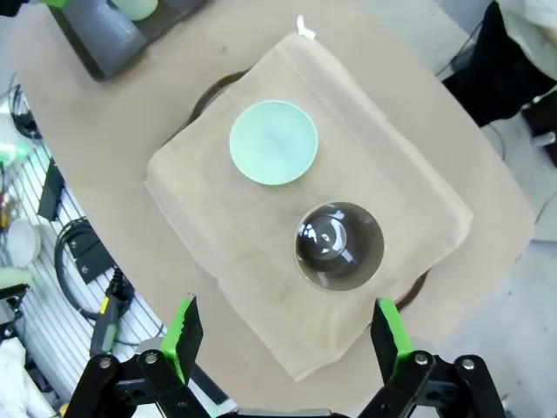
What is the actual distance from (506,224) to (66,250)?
0.890 metres

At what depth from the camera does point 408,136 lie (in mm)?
441

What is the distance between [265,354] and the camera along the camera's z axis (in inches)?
17.56

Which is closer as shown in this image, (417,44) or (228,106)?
(228,106)

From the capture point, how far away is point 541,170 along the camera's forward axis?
122.8 centimetres

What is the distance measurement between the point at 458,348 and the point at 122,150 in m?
1.431

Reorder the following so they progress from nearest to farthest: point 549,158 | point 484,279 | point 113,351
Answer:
1. point 484,279
2. point 113,351
3. point 549,158

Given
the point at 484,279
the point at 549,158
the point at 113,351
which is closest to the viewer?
the point at 484,279

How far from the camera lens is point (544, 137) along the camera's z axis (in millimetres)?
1155

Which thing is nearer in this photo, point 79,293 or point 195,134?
point 195,134

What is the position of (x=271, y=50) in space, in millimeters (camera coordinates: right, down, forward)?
(-16, -249, 427)

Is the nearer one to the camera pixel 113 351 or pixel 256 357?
pixel 256 357

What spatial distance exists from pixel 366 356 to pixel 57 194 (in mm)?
729

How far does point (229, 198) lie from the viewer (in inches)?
17.45

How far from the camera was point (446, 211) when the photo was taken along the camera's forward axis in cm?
41.7

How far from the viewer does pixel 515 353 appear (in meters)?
1.144

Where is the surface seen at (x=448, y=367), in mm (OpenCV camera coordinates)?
(56, 51, 88)

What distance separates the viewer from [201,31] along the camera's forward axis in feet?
1.501

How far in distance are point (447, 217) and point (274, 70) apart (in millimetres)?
332

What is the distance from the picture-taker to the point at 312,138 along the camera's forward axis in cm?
40.1

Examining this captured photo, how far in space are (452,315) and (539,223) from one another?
1304mm

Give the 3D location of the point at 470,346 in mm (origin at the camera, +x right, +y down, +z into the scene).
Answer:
(841, 581, 1159)

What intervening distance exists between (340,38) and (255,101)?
0.180 metres
